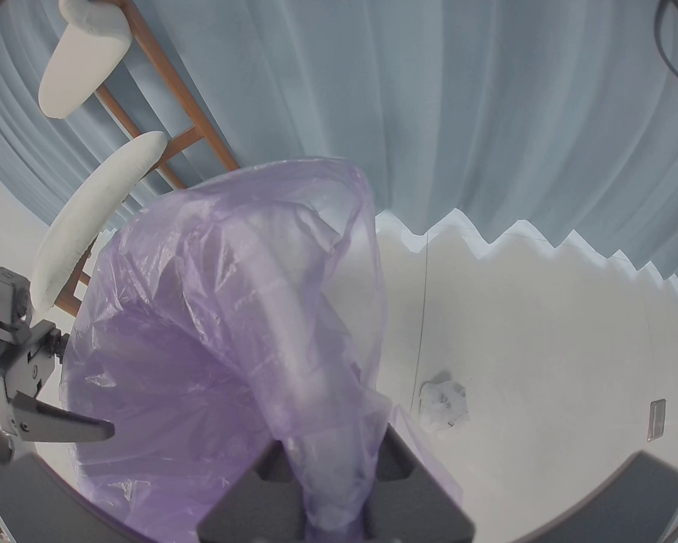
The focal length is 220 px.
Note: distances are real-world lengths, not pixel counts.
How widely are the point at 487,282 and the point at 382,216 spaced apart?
1.086 feet

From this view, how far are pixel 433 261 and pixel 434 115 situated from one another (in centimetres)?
34.5

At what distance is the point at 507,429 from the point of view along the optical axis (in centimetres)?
31.5

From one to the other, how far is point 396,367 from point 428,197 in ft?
1.199

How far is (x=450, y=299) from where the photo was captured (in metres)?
0.482

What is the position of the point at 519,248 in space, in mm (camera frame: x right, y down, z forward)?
(495, -68, 500)

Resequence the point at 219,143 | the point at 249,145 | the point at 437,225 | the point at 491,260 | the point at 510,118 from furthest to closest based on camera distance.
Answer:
the point at 437,225
the point at 491,260
the point at 249,145
the point at 219,143
the point at 510,118

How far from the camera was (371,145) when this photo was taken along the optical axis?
428mm

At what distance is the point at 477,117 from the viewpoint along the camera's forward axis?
13.48 inches

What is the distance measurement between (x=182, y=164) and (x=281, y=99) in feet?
1.269

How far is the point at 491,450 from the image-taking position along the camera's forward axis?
0.302 m

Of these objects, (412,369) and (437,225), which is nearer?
(412,369)

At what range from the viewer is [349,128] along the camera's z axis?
373 millimetres

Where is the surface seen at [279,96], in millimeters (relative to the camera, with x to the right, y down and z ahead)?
(-123, -368, 385)

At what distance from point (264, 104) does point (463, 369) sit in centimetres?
69.5

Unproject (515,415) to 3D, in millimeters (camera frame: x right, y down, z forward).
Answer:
(372, 293, 324)

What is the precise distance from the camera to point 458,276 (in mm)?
504

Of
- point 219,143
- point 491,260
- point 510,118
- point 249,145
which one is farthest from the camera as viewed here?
point 491,260

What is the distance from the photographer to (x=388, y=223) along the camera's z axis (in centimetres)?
61.7

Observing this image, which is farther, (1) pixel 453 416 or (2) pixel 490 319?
(2) pixel 490 319

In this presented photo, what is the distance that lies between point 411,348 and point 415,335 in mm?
29

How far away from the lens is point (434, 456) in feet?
1.075
